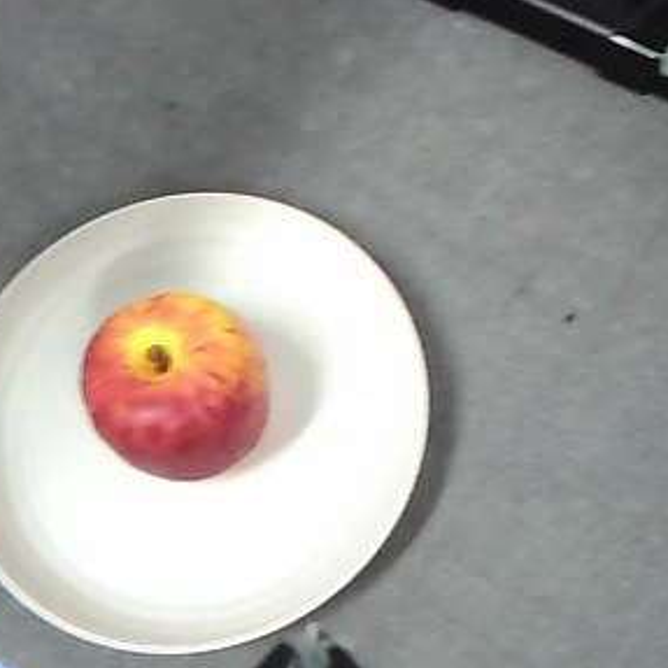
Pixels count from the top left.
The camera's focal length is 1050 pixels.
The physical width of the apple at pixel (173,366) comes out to 2.8 in.
